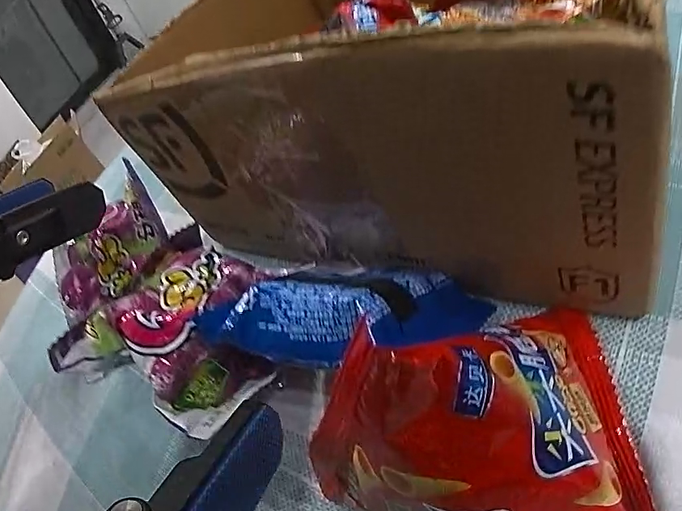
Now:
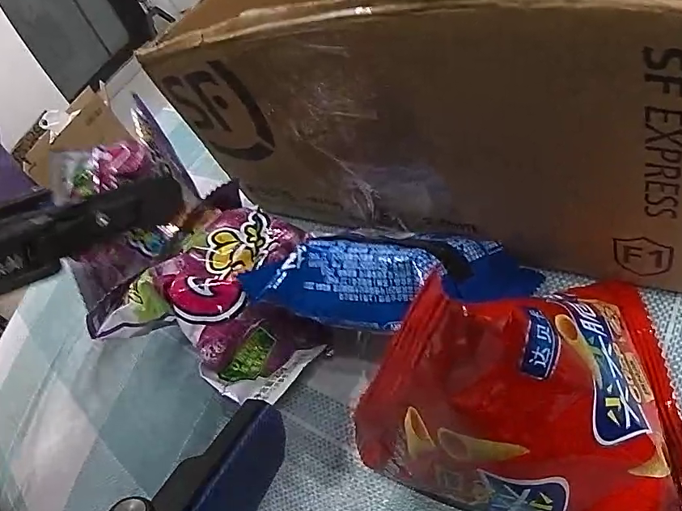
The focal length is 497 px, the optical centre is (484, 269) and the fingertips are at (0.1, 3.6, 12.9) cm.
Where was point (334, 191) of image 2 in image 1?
[287, 228]
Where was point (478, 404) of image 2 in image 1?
[415, 444]
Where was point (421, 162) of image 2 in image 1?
[365, 199]
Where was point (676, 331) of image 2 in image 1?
[628, 356]
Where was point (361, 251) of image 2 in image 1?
[308, 292]
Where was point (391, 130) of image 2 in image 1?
[335, 169]
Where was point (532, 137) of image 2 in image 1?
[468, 174]
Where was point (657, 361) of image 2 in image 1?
[606, 389]
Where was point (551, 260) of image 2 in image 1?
[500, 291]
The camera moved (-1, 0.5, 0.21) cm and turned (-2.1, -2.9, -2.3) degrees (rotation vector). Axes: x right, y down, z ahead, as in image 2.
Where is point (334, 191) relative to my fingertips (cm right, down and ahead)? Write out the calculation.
Same point in image 1: (287, 228)
Lens distortion: too large to triangulate
Depth by eye: about 20.4 cm
Right of the camera: about -6.4 cm
Down from the camera: about -3.3 cm
Offset = (right, down, depth) - fingertips = (-6.4, -3.3, 20.4) - (0.1, 3.6, 12.9) = (-6.5, -6.9, 7.5) cm
Between the fingers? no
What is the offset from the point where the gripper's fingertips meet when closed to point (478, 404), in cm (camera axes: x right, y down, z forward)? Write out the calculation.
Same point in image 1: (415, 444)
Lens distortion: too large to triangulate
Depth by eye: about 10.5 cm
Right of the camera = (x - centre x) * depth / focal length = (478 - 484) * 10.5 / 497 = -0.1 cm
Down from the camera = (y - centre y) * depth / focal length = (404 - 269) * 10.5 / 497 = 2.9 cm
Offset = (right, down, depth) - fingertips = (-0.1, 2.9, 10.5) - (0.1, 3.6, 12.9) = (-0.2, -0.7, -2.4) cm
Between the fingers? maybe
